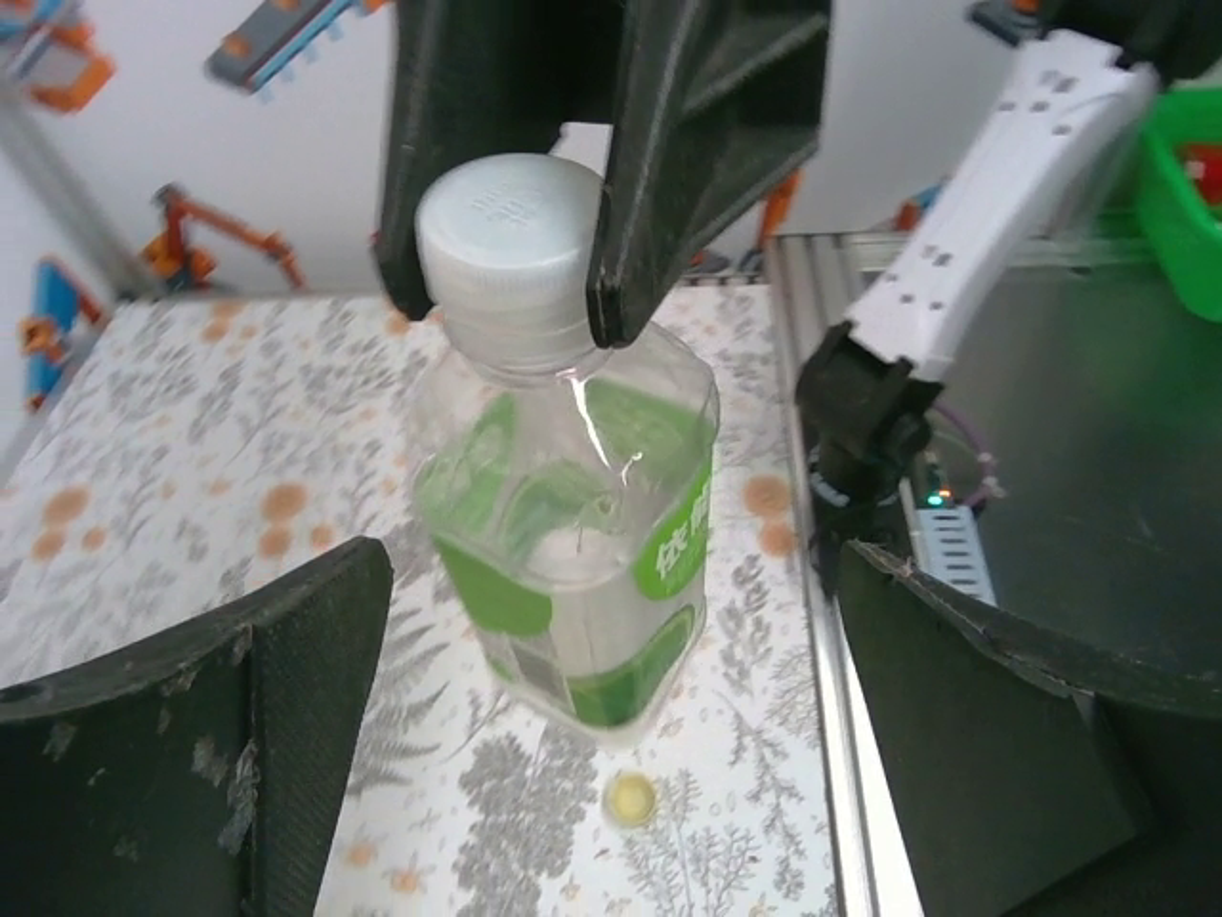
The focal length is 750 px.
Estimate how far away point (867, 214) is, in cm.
76.5
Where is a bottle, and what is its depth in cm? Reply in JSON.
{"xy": [573, 574], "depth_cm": 14.2}
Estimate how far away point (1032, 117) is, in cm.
40.5
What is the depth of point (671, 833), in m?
0.46
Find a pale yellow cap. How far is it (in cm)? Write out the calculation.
Location: (625, 799)
Endpoints: (604, 799), (655, 799)
Apparent size = 655 − 604 = 51 px
True size ≈ 3.3 cm
Distance = focal length × true size / apparent size = 750 × 3.3 / 51 = 48.5 cm
